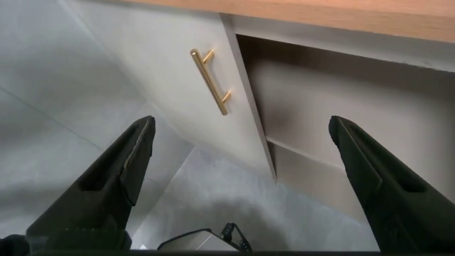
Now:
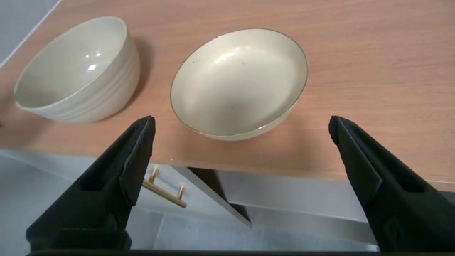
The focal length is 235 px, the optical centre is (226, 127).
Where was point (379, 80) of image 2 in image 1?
out of view
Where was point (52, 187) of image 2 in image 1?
[110, 71]
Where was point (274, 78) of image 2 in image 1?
out of view
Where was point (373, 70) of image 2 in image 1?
out of view
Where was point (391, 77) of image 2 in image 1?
out of view
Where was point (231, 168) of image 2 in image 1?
[310, 22]
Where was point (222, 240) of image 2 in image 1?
[242, 187]
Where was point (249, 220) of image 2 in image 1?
[274, 176]
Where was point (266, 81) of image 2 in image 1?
out of view
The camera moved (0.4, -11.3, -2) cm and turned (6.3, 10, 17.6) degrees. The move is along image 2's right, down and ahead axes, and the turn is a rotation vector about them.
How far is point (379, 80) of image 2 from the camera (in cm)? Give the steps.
Match in image 1: out of view, so can't triangulate
Estimated depth ≈ 23.5 cm
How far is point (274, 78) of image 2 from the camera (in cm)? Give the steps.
Match in image 1: out of view, so can't triangulate
Estimated depth ≈ 26.8 cm
